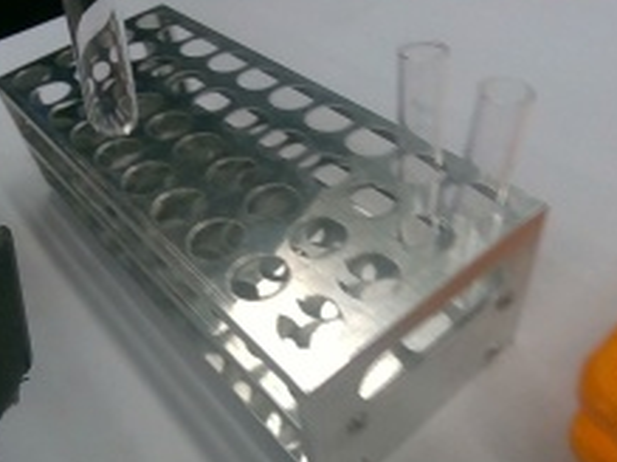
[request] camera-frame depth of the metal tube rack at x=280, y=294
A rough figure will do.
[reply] 179 millimetres.
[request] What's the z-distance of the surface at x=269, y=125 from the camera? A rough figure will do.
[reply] 242 millimetres.
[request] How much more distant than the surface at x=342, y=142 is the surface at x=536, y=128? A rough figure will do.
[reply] 115 millimetres.
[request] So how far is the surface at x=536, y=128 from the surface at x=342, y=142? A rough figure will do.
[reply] 163 millimetres.
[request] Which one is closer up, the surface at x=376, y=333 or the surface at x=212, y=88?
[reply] The surface at x=376, y=333.
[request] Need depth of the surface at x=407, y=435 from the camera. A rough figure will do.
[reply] 217 millimetres.
